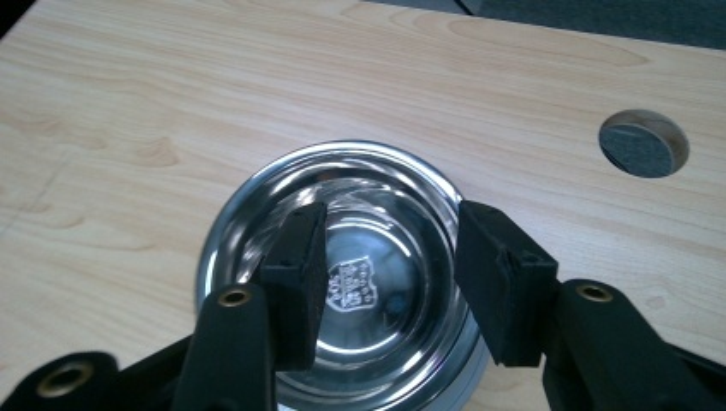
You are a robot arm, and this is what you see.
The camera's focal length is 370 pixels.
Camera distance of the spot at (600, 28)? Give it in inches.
42.6in
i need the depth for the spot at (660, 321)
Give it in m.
0.191m
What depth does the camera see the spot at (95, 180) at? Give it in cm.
27.5cm
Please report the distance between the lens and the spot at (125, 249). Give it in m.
0.249m
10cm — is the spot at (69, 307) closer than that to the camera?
no
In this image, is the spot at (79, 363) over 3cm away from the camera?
yes
